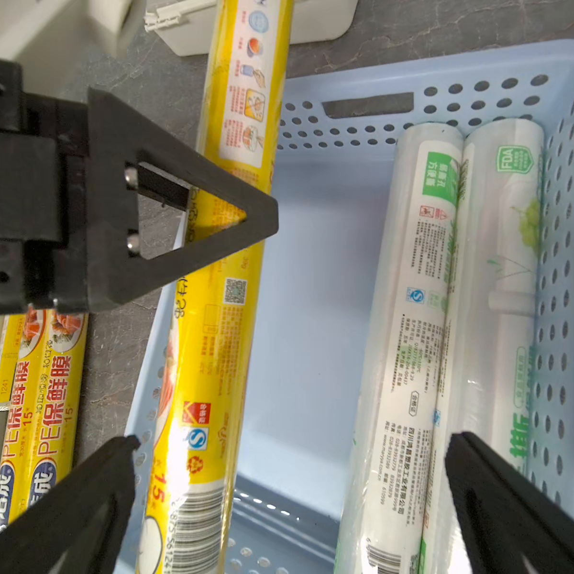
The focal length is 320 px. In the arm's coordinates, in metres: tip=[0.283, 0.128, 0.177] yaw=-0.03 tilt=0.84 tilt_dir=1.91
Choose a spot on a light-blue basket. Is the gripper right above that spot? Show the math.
Light-blue basket: pixel (539, 82)
Spot straight below the gripper: (363, 424)
Offset right in the picture: about 0.120 m
Offset up in the picture: about 0.186 m
Picture right, in the arm's axes = (cos(yaw), sin(yaw)) = (cos(-0.03), sin(-0.03)) = (1.000, -0.030)
Picture up, in the arm's axes = (-sin(yaw), cos(yaw)) = (0.030, 1.000)
Move = offset right * picture right + offset up * picture up = 0.120 * (1.000, -0.030) + 0.186 * (0.030, 1.000) = (0.126, 0.182) m
Goal = tip + move = (0.283, 0.128) + (0.126, 0.182) = (0.409, 0.310) m
Distance to move = sqrt(0.126^2 + 0.182^2) = 0.221 m
Lined up (within 0.02 m)? 0.221 >= 0.02, so no
